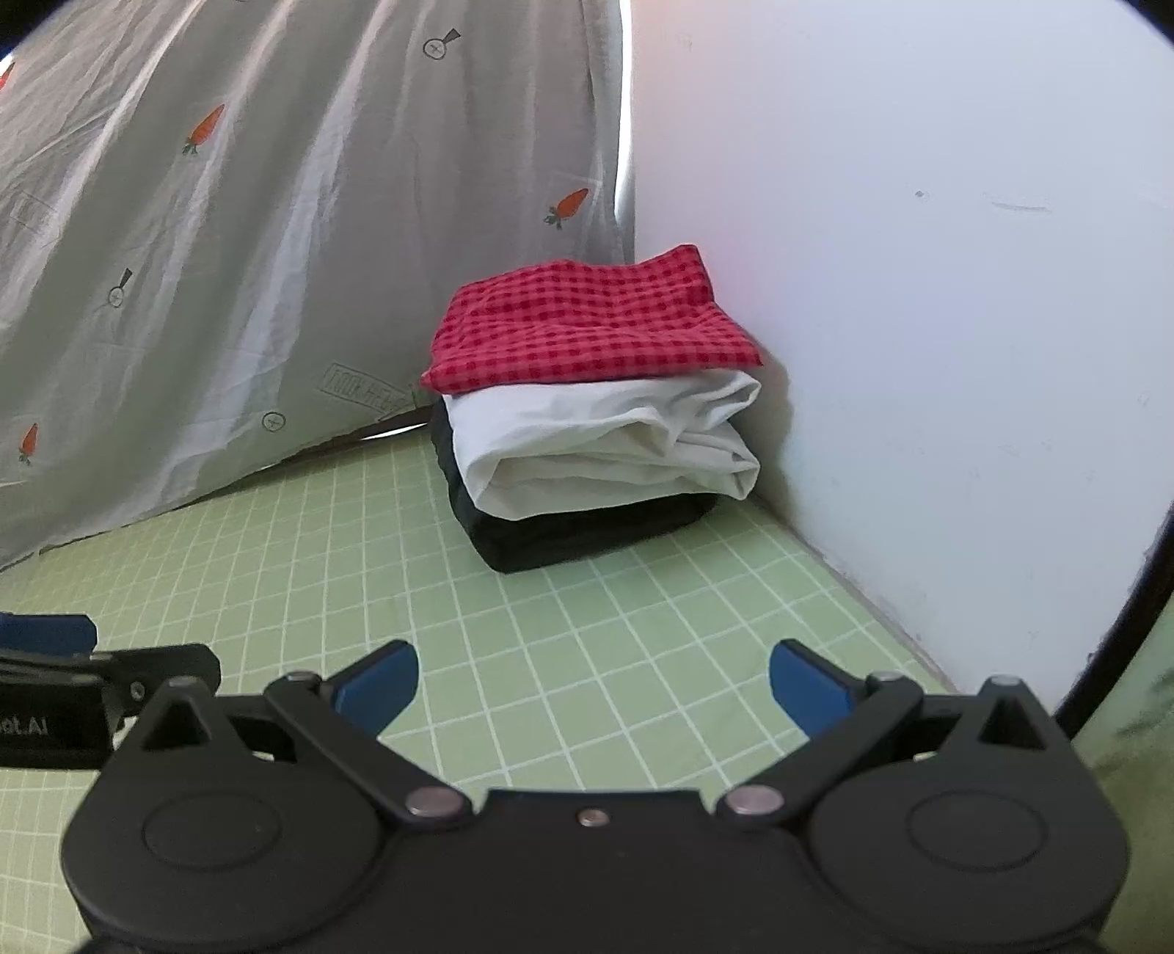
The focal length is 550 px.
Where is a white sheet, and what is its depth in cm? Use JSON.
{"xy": [536, 448], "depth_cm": 36.7}
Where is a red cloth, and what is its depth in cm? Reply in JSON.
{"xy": [580, 310], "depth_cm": 49.3}
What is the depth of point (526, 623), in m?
0.40
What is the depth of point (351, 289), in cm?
53.8
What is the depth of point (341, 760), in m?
0.06
